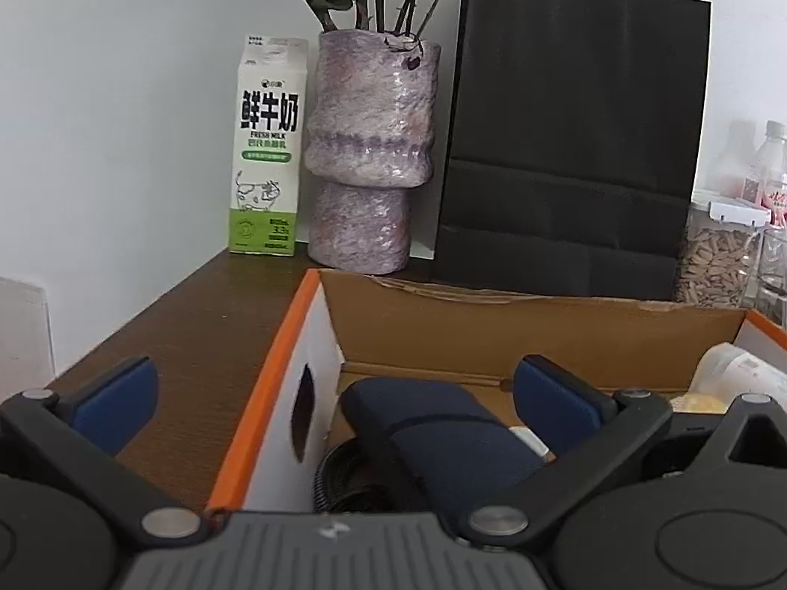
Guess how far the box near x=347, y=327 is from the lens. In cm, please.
I'd estimate 36.4 cm.

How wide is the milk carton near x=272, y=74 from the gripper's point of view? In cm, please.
Looks like 7.0 cm.

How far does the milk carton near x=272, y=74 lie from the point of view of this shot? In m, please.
0.563 m from the camera.

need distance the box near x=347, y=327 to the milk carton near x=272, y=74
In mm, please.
Looks like 307 mm.

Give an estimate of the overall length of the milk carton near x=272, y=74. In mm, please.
I make the milk carton near x=272, y=74 about 233 mm.

